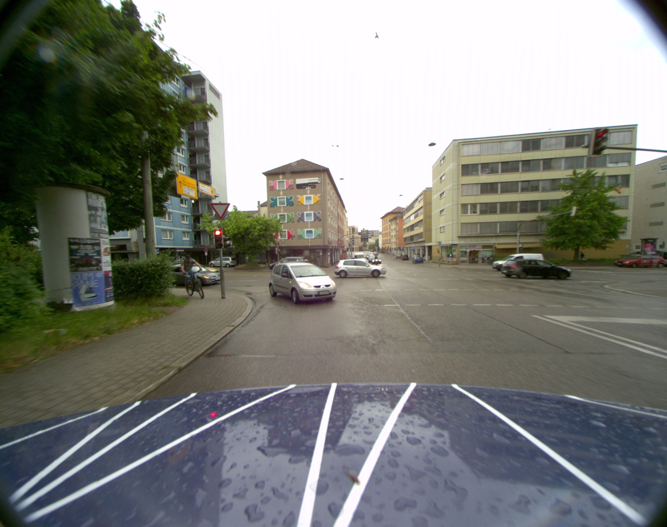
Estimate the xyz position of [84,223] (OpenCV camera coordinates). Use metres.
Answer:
(-6.19, -1.05, 5.78)

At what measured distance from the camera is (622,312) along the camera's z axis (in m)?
7.01

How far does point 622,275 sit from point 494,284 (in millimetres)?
14581

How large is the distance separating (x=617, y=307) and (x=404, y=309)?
6.97 m

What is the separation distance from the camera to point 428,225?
173ft

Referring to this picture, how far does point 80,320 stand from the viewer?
18.5 ft

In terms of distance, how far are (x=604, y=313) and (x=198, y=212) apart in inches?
1945

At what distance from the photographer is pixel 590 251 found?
34.8m

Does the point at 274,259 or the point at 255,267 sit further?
the point at 274,259

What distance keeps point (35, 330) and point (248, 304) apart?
18.8 ft

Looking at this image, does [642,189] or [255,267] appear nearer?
[255,267]

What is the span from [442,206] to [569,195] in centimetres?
1618

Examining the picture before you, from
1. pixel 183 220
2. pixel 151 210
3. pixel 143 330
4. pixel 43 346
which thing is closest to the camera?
pixel 43 346

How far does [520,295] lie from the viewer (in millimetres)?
10352

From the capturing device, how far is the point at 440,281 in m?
15.6

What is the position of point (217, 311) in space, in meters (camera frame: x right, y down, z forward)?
(-4.05, 1.58, 8.09)

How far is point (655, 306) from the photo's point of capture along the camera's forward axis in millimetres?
7962

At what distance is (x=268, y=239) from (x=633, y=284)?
32.5 meters

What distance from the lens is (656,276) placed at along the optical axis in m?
18.5

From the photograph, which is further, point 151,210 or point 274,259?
point 274,259

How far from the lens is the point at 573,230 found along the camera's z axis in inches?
1140

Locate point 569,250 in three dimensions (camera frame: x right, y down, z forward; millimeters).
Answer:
(35321, -2378, 35184)

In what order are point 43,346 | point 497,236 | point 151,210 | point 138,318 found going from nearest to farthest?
point 43,346, point 138,318, point 151,210, point 497,236
